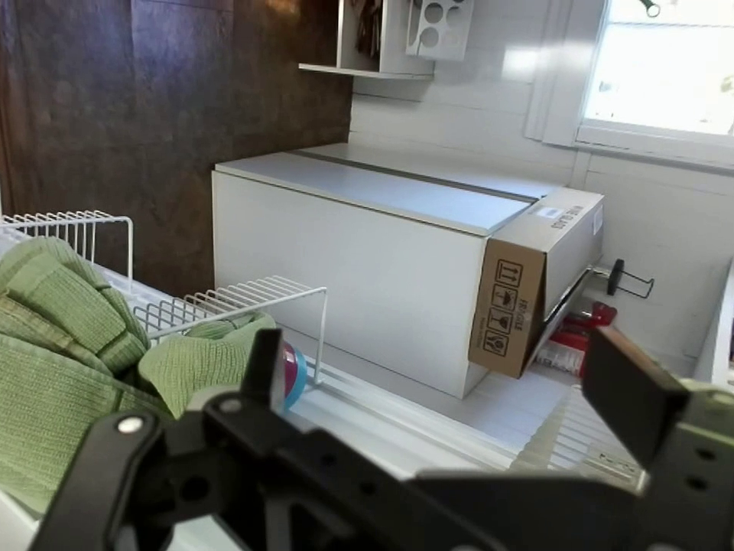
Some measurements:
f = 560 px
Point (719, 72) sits 140.1 centimeters from the camera.
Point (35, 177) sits 108.2 centimeters from the camera.
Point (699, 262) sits 142.7 centimeters from the camera.
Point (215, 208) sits 141.3 centimeters from the camera.
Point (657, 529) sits 7.6 centimeters from the camera.
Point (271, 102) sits 151.8 centimeters from the camera.
